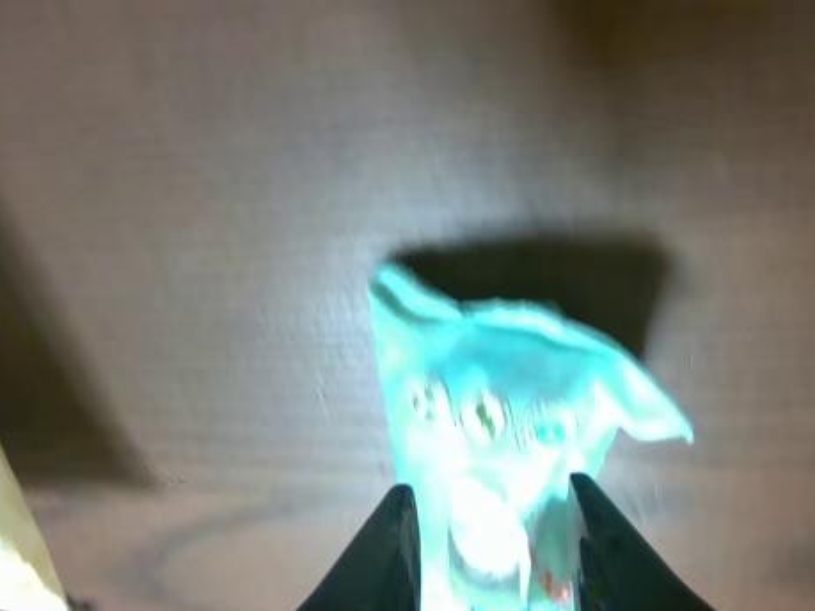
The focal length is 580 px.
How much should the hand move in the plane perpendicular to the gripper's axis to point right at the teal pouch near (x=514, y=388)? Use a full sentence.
For the TCP to aim directly at the teal pouch, the required in-plane correction is 0.3 inches to the right and 0.2 inches up.

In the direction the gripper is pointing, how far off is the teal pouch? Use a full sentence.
The teal pouch lies ahead of the gripper tips, along the gripper axis, by 1.4 inches.

